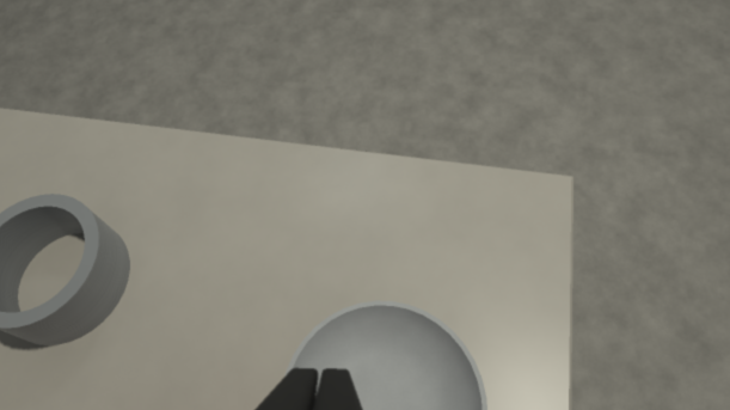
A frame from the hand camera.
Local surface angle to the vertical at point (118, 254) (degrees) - 0 deg
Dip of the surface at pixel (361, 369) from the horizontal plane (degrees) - 0 deg
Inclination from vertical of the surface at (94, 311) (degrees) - 0 deg
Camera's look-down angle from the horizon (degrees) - 63 deg
